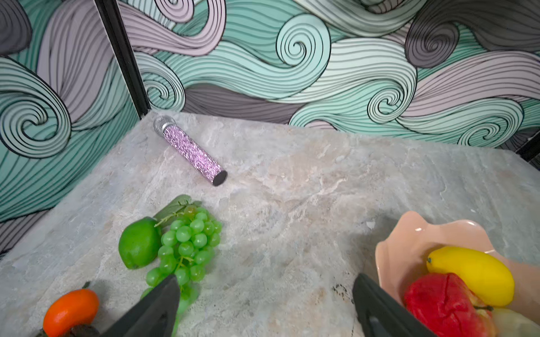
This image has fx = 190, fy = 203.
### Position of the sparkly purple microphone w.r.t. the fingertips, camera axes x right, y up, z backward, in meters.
(-0.228, 0.150, -0.339)

